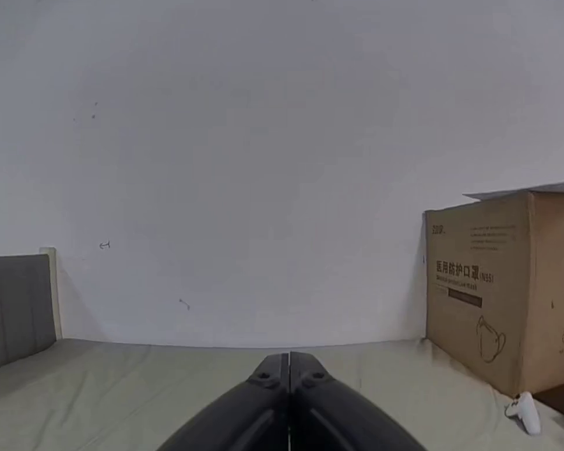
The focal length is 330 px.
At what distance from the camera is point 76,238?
3.989 feet

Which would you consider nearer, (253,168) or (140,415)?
(140,415)

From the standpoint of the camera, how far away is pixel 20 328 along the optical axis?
913 mm

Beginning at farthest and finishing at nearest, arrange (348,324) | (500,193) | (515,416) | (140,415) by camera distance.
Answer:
(348,324)
(500,193)
(140,415)
(515,416)

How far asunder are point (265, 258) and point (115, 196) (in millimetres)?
655

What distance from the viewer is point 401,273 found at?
121.1 centimetres

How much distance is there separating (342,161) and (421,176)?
32.5cm

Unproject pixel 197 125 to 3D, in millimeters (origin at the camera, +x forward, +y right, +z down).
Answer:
(1237, -332, -392)

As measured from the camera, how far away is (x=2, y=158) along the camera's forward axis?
1.233 m

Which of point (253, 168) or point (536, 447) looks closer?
point (536, 447)

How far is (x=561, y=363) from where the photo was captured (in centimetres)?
58.1

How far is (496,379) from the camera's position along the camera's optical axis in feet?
2.247

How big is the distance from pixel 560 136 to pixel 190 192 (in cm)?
174.8

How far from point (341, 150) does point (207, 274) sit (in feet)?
2.271

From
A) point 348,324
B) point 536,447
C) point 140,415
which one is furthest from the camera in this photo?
point 348,324

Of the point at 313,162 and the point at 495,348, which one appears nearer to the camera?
the point at 495,348

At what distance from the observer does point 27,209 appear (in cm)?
122.1

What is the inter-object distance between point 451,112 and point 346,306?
0.916 meters

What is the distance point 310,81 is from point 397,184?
535 mm

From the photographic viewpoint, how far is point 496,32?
1.246 metres

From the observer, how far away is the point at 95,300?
1202 millimetres

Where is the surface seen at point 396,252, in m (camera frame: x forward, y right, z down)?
(1.216, 0.438, 0.102)

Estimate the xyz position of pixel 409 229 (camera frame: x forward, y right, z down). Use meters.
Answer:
(1.221, 0.493, 0.018)
